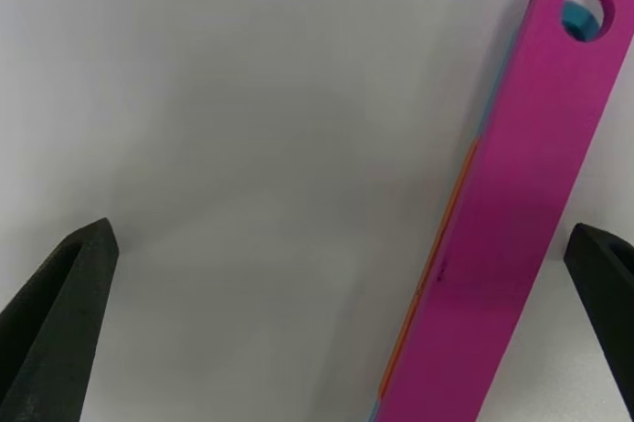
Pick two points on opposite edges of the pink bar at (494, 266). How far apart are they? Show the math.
Actual size ≈ 2.2 cm
Endpoints: (438, 245), (534, 281)
Size in the image = √((534 − 438)² + (281 − 245)²) = 103 px
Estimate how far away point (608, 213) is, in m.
0.13
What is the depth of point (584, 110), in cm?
11.4
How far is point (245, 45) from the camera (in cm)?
12.1
